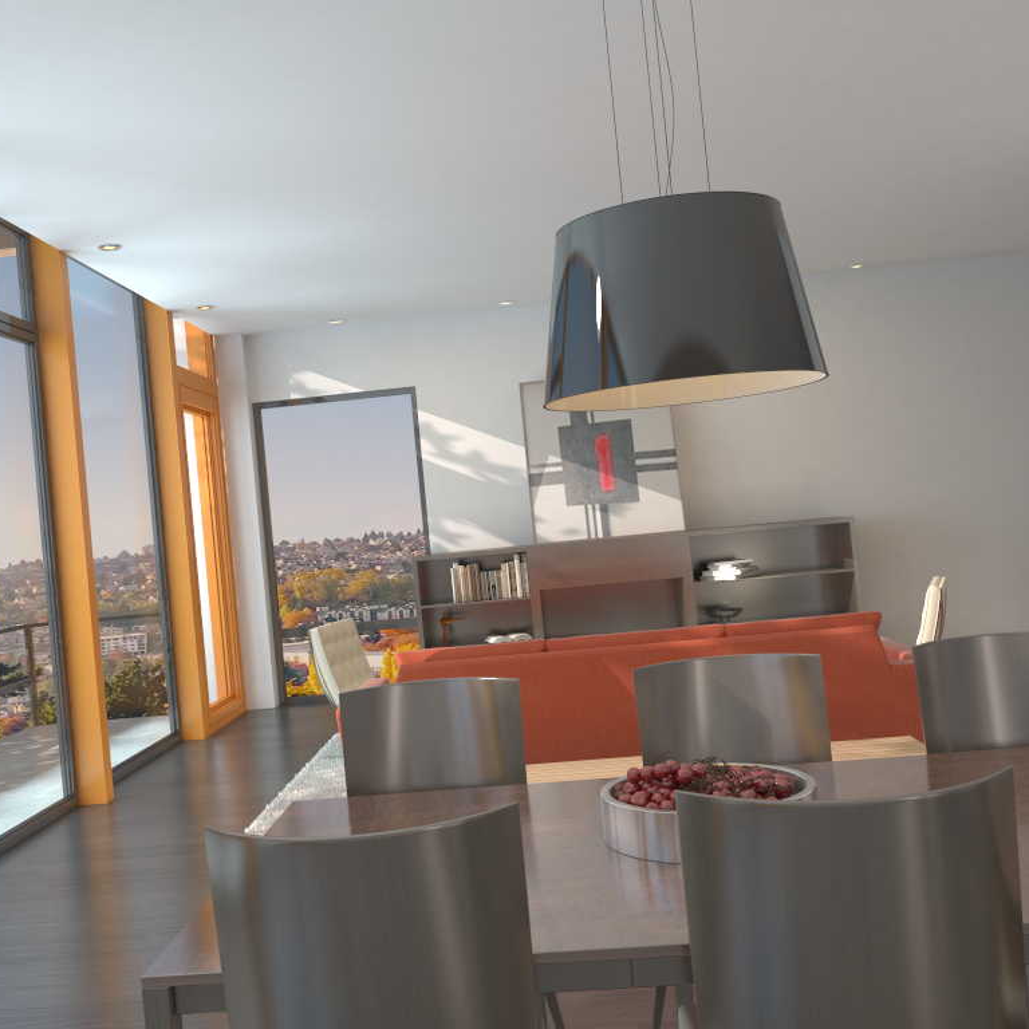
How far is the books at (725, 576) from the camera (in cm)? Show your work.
Opposite edges: (700, 576), (758, 575)
Physical size ~ 45.4 cm
Size in pixels = sqrt((758 - 700)**2 + (576 - 575)**2) = 58 px
Focal length ~ 1190 px
Distance = focal length * physical size / size in pixels = 1190 * 45.4 / 58 = 931.5 cm
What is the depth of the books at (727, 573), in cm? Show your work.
Opposite edges: (701, 577), (759, 571)
Physical size ~ 44.8 cm
Size in pixels = sqrt((759 - 701)**2 + (577 - 571)**2) = 58 px
Distance = focal length * physical size / size in pixels = 1190 * 44.8 / 58 = 919.2 cm
